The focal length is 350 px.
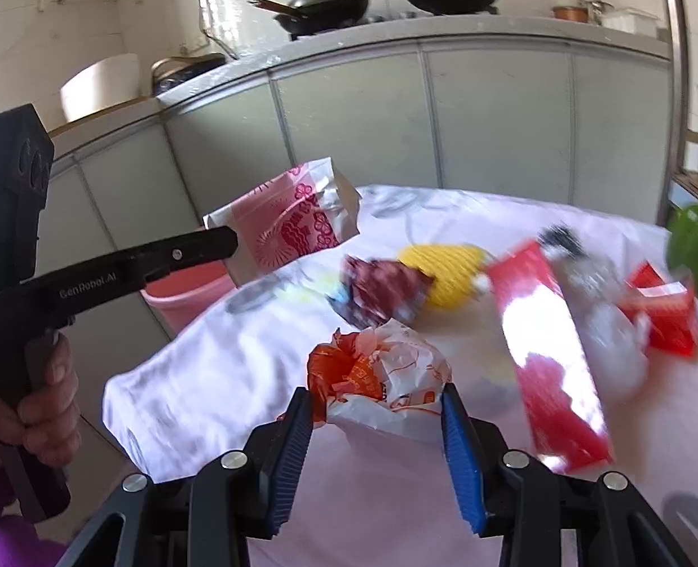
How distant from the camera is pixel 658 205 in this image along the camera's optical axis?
77.1cm

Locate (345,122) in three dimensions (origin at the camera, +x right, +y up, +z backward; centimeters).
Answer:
(-1.5, 42.7, -84.8)

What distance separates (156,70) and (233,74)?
0.391m

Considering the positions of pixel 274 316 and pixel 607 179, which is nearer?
pixel 274 316

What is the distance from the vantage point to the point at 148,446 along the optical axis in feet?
0.678

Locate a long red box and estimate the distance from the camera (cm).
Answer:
[548, 350], 15.6 cm

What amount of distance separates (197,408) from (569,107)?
1011mm

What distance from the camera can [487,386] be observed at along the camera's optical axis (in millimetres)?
208

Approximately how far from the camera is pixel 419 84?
0.758 meters

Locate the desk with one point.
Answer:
(655, 497)

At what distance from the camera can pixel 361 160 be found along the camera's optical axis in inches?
35.72

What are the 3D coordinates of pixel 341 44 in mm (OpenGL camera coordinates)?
(-29, 591, -710)

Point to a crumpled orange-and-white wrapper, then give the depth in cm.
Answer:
(379, 378), 11.3 cm

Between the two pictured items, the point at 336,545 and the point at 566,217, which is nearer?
the point at 336,545

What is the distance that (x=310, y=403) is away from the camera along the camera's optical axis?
0.115 metres

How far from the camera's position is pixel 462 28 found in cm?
63.7

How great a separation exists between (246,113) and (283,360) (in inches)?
32.79

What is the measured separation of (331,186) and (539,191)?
893 mm

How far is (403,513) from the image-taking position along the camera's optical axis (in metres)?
0.151

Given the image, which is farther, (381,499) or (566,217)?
(566,217)
